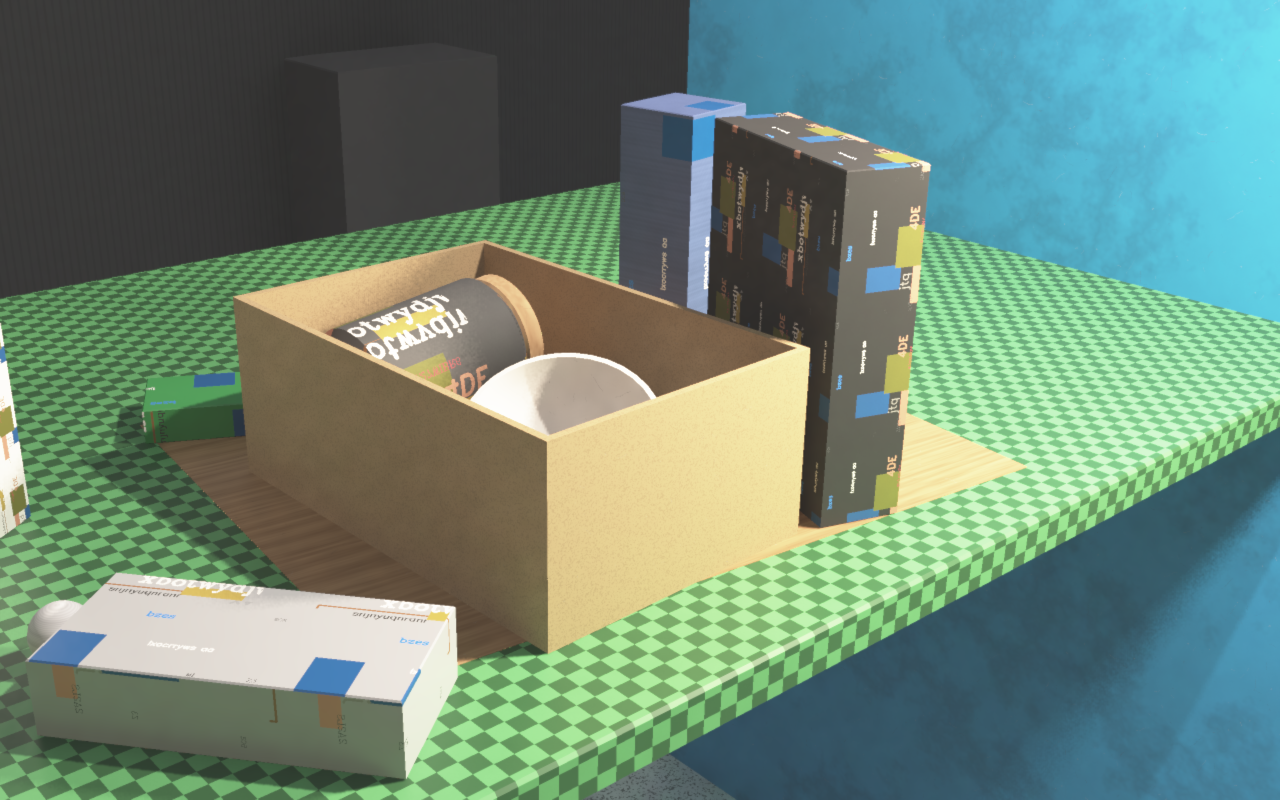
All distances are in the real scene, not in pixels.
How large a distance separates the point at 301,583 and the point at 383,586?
0.046m

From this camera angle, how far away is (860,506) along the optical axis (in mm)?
879

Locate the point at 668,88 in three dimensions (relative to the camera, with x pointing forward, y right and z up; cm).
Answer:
(511.4, 10.2, 112.0)

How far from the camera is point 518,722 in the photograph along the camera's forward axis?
0.680 m

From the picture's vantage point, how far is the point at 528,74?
452.6 centimetres

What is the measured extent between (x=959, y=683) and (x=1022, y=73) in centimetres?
69.6

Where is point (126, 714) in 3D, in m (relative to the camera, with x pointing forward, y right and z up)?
(0.649, -0.234, -0.143)

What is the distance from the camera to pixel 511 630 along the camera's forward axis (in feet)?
2.478

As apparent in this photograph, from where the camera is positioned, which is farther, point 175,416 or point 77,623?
point 175,416

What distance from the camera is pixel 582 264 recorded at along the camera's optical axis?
1.384 metres

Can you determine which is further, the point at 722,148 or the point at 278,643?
the point at 722,148

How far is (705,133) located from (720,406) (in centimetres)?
37.4

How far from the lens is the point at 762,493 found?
829 mm

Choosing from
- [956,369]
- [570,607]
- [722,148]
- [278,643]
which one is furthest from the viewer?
[956,369]

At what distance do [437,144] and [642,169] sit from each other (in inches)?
111.71

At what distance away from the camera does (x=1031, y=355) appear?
1.168m

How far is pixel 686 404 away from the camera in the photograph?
0.757m

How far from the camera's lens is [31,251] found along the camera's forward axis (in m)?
3.350

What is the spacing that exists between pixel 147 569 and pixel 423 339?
0.683 feet

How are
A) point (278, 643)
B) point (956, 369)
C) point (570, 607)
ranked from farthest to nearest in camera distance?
point (956, 369)
point (570, 607)
point (278, 643)

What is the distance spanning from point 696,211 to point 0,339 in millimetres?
513

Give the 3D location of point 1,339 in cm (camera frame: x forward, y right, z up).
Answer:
(82.3, -37.0, 3.5)

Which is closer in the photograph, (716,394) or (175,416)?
(716,394)
